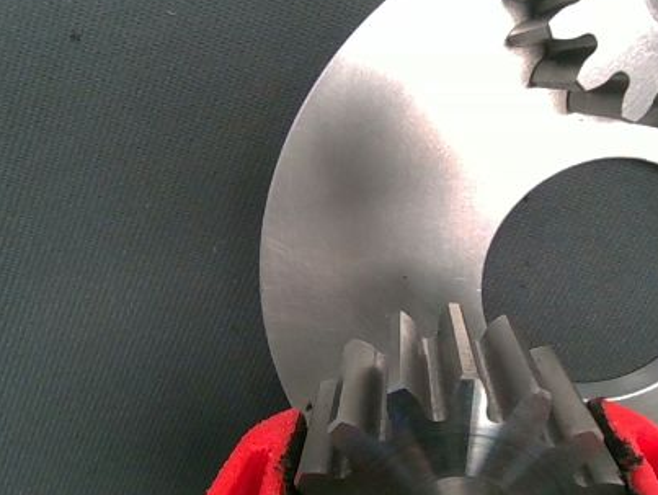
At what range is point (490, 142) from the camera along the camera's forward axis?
0.110m

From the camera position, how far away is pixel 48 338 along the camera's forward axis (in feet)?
0.425

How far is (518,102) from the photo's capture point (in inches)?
4.24

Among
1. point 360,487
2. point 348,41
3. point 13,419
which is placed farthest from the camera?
point 13,419

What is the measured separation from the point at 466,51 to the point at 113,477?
4.40 inches

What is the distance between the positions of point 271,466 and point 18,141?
0.079 meters

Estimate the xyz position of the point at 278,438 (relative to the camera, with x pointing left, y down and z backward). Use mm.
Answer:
(7, 26, -85)

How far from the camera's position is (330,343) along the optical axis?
0.121 metres

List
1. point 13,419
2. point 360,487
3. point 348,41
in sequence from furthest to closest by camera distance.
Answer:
point 13,419, point 348,41, point 360,487

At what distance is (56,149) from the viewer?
121 mm

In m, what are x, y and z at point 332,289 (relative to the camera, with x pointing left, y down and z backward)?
(-0.001, 0.008, -0.118)

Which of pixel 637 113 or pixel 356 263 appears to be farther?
pixel 356 263

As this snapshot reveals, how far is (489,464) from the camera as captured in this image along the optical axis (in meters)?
0.075

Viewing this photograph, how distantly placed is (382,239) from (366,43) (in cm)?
3.4

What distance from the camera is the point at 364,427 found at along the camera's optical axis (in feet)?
0.252

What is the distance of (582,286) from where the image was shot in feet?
0.399

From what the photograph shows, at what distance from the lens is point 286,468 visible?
0.264ft

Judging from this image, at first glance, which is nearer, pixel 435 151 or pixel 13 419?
pixel 435 151

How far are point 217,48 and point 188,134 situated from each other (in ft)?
0.053

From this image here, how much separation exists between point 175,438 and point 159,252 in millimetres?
40

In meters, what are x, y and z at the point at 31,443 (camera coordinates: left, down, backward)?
(0.062, 0.041, -0.135)
